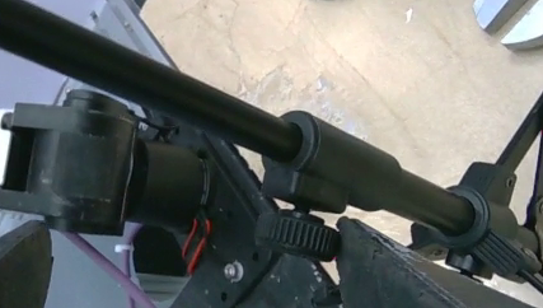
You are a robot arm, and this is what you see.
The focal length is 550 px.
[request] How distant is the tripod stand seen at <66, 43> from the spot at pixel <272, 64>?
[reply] Roughly 31.5 centimetres in a straight line.
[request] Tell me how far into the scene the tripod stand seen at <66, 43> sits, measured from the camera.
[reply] The depth is 9.5 centimetres.
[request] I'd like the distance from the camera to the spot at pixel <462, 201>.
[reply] Approximately 19.3 centimetres.
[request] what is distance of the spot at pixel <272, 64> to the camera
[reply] The spot at pixel <272, 64> sits about 40.5 centimetres away.
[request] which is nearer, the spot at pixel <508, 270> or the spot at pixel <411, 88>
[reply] Going with the spot at pixel <508, 270>.
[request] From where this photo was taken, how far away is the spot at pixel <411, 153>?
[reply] 31.5 centimetres.
